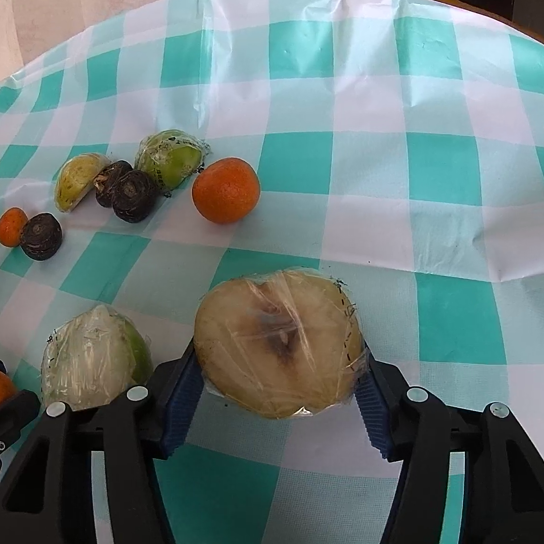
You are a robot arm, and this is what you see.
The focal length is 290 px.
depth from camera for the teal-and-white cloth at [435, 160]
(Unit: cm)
The camera sees the teal-and-white cloth at [435, 160] at a depth of 18.2 cm.
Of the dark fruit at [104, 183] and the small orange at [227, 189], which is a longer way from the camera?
Comparing the small orange at [227, 189] and the dark fruit at [104, 183], the more distant object is the dark fruit.
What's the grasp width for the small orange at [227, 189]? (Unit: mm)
Measured across, the small orange at [227, 189] comes to 44 mm.
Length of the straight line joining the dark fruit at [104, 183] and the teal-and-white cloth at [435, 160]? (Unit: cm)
distance from the dark fruit at [104, 183] to the teal-and-white cloth at [435, 160] is roughly 26.0 cm
